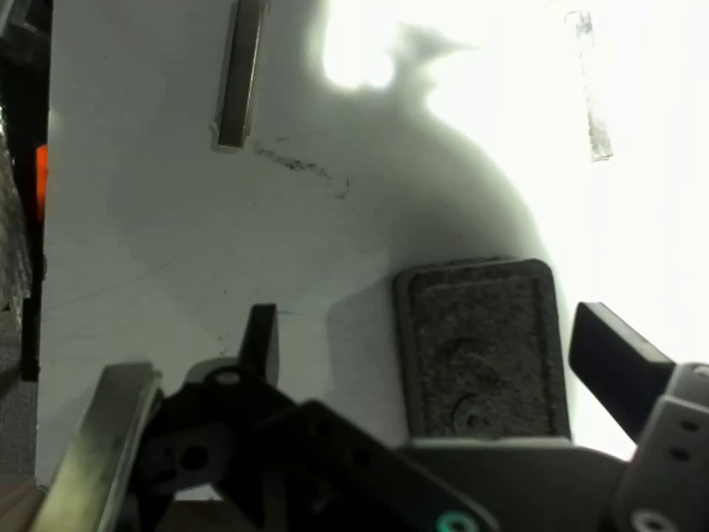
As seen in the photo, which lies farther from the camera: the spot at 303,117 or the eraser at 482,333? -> spot at 303,117
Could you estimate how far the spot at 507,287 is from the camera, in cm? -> 18.0
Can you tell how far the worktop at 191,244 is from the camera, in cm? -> 20.5
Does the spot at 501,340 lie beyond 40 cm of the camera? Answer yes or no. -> No.
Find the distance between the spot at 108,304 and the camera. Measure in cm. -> 20.2
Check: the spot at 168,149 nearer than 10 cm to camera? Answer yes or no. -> No.
